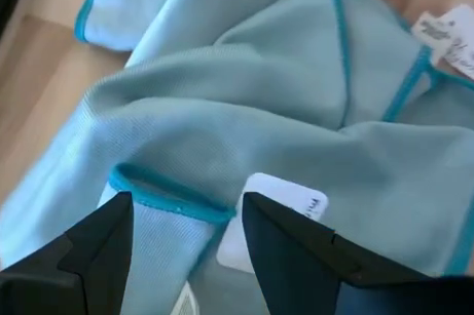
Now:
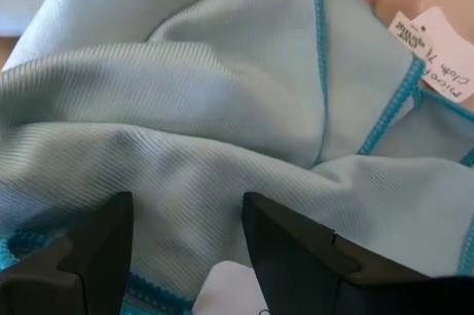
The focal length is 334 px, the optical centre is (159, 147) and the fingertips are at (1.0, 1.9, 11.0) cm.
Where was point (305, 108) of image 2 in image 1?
[330, 88]
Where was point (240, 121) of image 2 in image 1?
[276, 96]
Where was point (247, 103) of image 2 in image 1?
[282, 84]
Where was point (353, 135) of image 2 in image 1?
[373, 108]
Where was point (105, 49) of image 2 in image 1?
[185, 52]
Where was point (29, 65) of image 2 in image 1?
[138, 65]
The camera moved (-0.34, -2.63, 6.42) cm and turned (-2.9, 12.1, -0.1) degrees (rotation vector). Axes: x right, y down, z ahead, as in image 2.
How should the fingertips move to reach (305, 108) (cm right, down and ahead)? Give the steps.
Match in image 1: (330, 88)
Lens distortion: small
Without the rotation = (330, 88) rotated by (2.9, -12.1, 0.1) degrees = (250, 76)
Shift in x = 250 − 305 = -55 px
Pixels from centre = 250 − 159 = 91 px
Depth = (focal length × move right − pixels from centre × move ahead) / shift = (334 × (-0.34) − 91 × 6.42) / (-55) = (-113.56 − 584.22) / (-55) = -697.78 / (-55) = 12.7 cm
Right of the camera = (x − centre x) × depth / focal length = (305 − 159) × 12.7 / 334 = 5.6 cm
Down from the camera = (y − centre y) × depth / focal length = (108 − 147) × 12.7 / 334 = -1.5 cm
Offset = (right, down, depth) − fingertips = (5.6, -1.5, 12.7) − (1.0, 1.9, 11.0) = (4.6, -3.4, 1.7) cm
Between the fingers? no
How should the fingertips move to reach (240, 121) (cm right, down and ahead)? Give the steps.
Match in image 1: (276, 96)
Lens distortion: small
Without the rotation = (276, 96) rotated by (2.9, -12.1, 0.1) degrees = (202, 82)
Shift in y = 82 − 121 = -39 px
Pixels from centre = 82 − 147 = -65 px
Depth = (focal length × move down − pixels from centre × move ahead) / shift = (334 × (-2.63) − (-65) × 6.42) / (-39) = (-878.42 − (-417.3)) / (-39) = -461.12 / (-39) = 11.8 cm
Right of the camera = (x − centre x) × depth / focal length = (240 − 159) × 11.8 / 334 = 2.9 cm
Down from the camera = (y − centre y) × depth / focal length = (121 − 147) × 11.8 / 334 = -0.9 cm
Offset = (right, down, depth) − fingertips = (2.9, -0.9, 11.8) − (1.0, 1.9, 11.0) = (1.9, -2.8, 0.8) cm
Between the fingers? no
